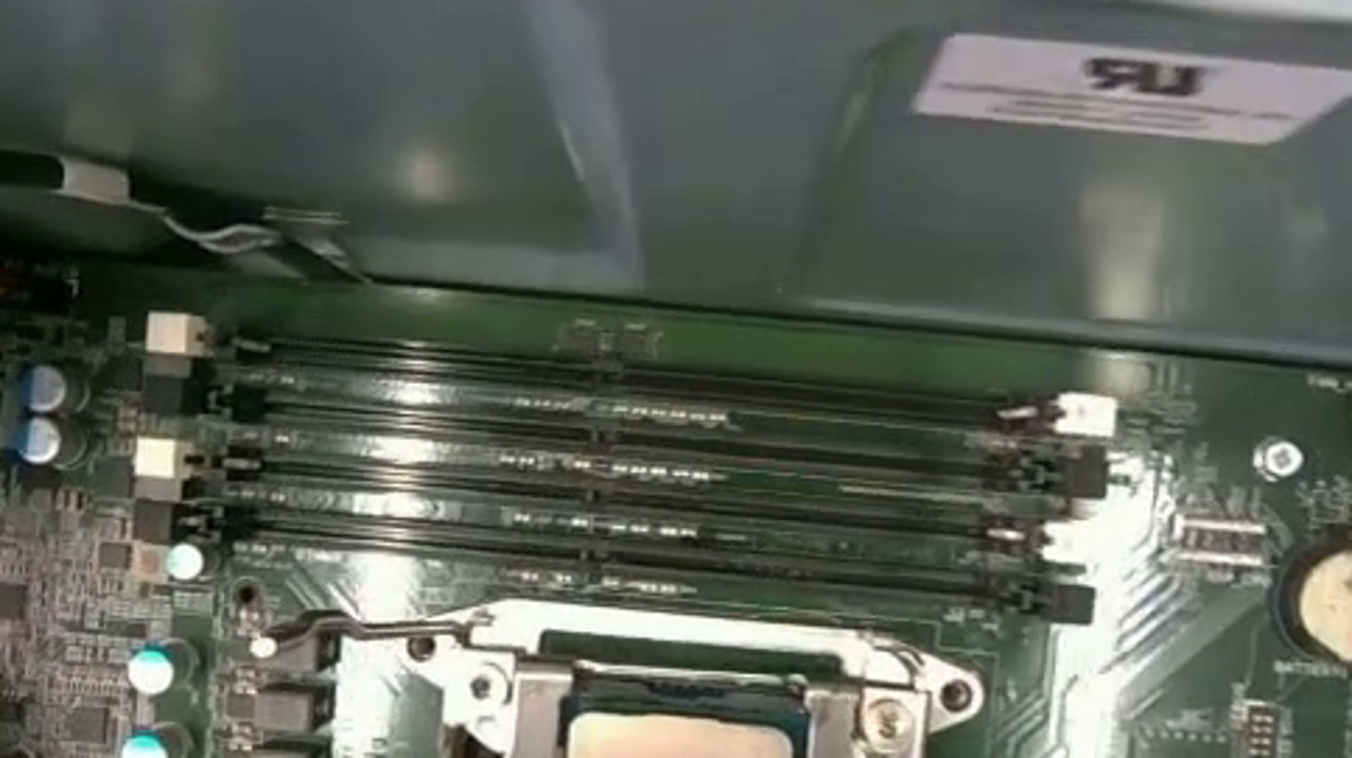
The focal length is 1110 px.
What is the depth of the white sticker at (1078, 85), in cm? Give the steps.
Real span ≈ 3.1 cm
Edge pixels: (930, 72), (1331, 109)
Span in pixels = √((1331 - 930)² + (109 - 72)²) = 403 px
Depth = focal length × real span / span in pixels = 1110 × 3.1 / 403 = 8.5 cm
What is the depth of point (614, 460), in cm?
19.6
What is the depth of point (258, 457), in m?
0.194
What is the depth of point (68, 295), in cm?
19.7
